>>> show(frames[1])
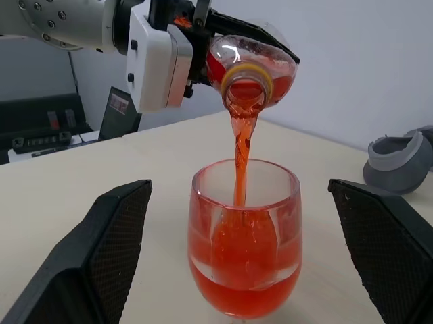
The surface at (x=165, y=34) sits 14 cm from the camera.
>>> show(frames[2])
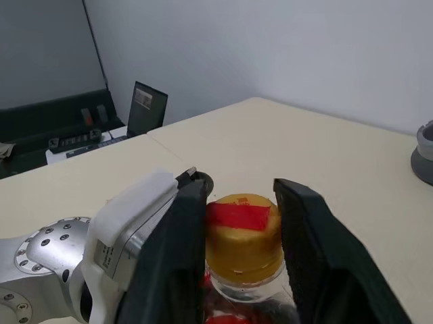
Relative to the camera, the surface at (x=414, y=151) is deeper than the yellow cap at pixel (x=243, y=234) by 34 cm.
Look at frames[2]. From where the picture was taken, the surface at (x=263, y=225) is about 9 cm away.
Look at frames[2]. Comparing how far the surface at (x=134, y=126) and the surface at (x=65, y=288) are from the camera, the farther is the surface at (x=134, y=126).
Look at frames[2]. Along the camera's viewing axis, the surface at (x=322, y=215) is 7 cm out.
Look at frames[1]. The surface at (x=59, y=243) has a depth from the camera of 6 cm.
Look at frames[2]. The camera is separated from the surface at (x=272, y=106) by 80 cm.
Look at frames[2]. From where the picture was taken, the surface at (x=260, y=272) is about 9 cm away.
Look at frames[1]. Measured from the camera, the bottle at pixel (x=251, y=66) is 16 cm away.
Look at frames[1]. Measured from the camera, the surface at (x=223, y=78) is 16 cm away.
